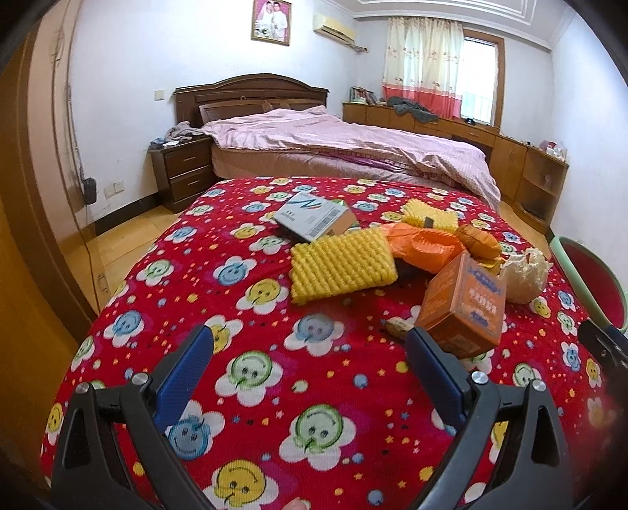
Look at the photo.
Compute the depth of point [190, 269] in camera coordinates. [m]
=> 0.218 meters.
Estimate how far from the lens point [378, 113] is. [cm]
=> 293.2 centimeters.
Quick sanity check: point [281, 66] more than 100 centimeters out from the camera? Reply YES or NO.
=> YES.
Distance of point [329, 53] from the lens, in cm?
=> 246.6 centimeters.
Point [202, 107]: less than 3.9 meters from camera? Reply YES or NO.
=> YES.
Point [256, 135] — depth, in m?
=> 1.463 meters.
